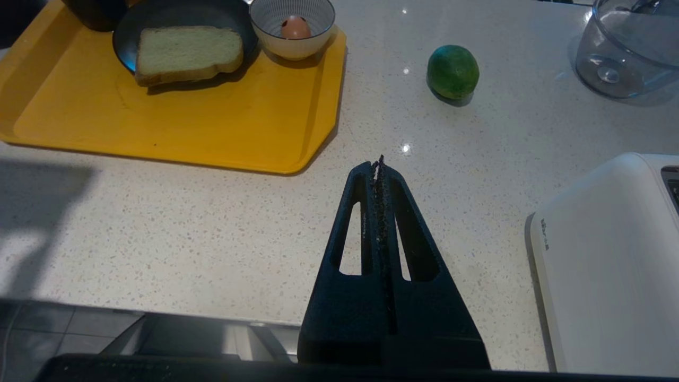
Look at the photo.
If the image were rotated 90 degrees clockwise, would the white toaster be above or below the lime?
below
Would the lime survive a crop that discards the right half of the image?
no
To put the white toaster at the image centre by turning the camera, should the camera turn right or left?
right
If an ultrasonic sensor beside the lens pinged both, which echo would return first: the lime or the white toaster?
the white toaster
Sorting objects by depth in ascending order, with depth measured from the camera, which comes last, the lime or the white toaster?
the lime
